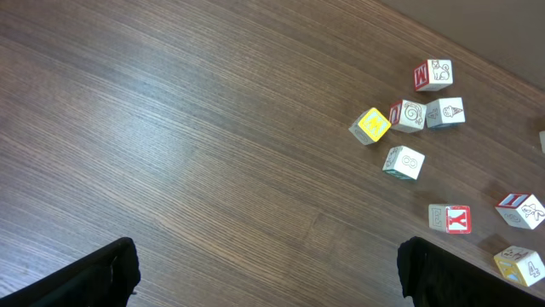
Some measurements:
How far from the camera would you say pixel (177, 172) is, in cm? Somewhere near 32.1 cm.
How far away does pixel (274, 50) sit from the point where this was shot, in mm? Around 347 mm.
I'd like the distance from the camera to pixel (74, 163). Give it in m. Looks like 0.312 m.
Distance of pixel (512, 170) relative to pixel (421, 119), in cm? Straight line: 15.4 cm.
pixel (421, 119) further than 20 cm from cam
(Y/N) Y.
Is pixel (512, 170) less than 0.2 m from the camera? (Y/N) N.
